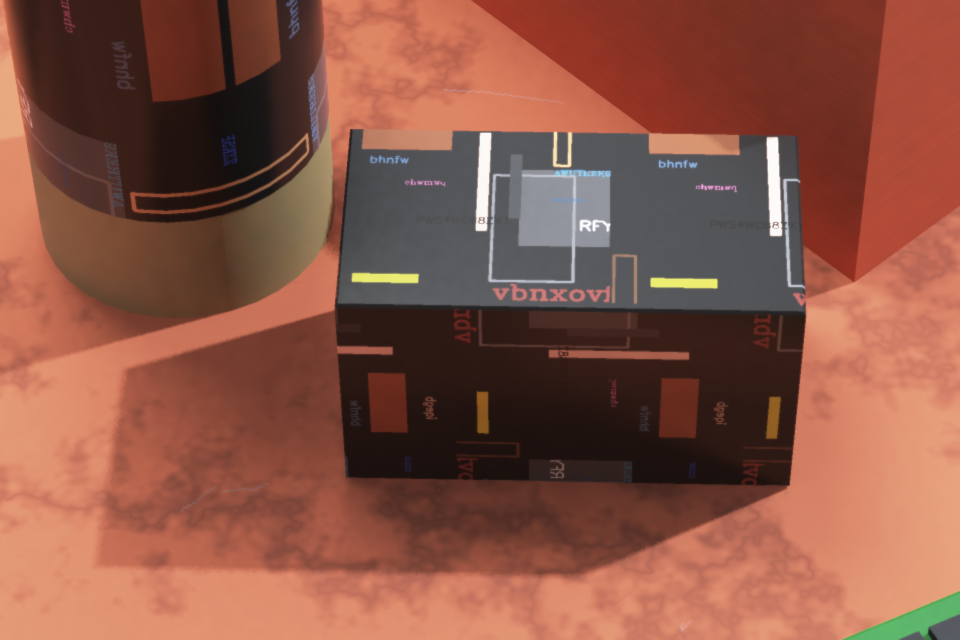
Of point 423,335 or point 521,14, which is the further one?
point 521,14

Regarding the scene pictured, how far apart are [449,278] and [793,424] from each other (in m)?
0.103

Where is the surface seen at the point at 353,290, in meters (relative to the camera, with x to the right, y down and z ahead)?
(-0.033, -0.008, 0.816)

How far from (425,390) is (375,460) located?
3.3 centimetres

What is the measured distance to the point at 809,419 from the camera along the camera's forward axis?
0.878 meters

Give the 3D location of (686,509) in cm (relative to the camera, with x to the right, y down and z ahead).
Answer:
(5.7, 5.2, 85.7)

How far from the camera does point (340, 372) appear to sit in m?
0.832

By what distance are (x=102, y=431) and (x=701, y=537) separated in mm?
171

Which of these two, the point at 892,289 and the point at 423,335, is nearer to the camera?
the point at 423,335

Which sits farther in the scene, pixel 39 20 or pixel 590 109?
pixel 590 109

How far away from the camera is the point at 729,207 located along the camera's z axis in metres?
0.834

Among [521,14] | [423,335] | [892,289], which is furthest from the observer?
[521,14]

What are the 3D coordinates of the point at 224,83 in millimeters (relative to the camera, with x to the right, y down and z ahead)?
(-69, -64, 843)

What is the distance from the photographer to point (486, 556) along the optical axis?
84.7 cm

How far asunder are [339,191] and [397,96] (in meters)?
0.044

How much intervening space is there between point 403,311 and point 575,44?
0.177m

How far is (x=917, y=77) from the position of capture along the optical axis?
0.868 meters

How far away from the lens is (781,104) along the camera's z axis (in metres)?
0.894

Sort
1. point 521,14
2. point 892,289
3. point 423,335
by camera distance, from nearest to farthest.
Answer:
point 423,335 → point 892,289 → point 521,14

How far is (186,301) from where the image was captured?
0.901 m

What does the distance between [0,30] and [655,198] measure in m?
0.257

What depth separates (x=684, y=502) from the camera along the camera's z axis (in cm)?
85.9

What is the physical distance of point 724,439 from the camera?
84.7 cm
